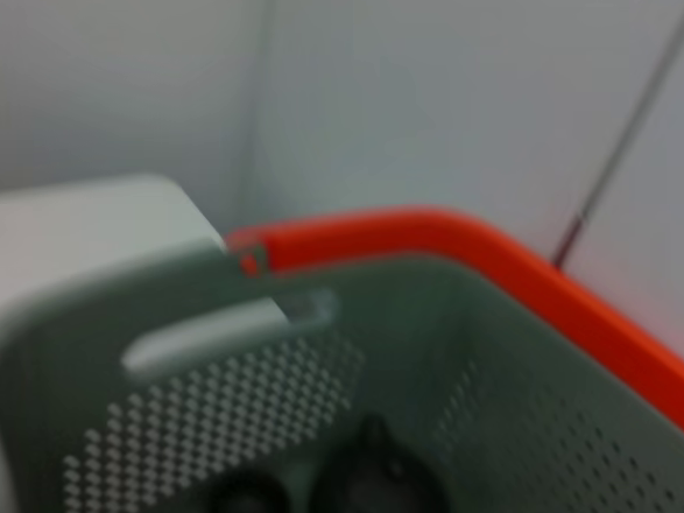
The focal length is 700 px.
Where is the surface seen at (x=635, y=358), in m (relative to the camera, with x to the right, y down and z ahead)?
(0.131, 0.046, 0.318)

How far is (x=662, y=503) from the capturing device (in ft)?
1.051

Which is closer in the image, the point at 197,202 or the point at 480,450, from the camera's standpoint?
the point at 480,450

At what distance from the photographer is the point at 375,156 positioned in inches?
21.65

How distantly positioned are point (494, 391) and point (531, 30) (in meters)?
0.201

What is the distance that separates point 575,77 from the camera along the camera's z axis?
37.5cm

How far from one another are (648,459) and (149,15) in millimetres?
554

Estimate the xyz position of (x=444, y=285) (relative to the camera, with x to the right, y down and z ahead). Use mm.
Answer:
(56, 16, 385)

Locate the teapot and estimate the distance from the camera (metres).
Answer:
(378, 499), 0.384 metres

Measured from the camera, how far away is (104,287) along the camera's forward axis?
10.62 inches

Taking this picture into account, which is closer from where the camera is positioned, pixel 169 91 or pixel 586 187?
pixel 586 187

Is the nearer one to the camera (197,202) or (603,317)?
(603,317)

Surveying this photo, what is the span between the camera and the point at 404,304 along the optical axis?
392 mm

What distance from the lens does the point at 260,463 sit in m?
0.416

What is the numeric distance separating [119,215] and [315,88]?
0.664 feet

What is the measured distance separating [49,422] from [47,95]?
18.29 inches

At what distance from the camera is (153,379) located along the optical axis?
31.7cm

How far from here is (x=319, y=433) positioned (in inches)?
17.11
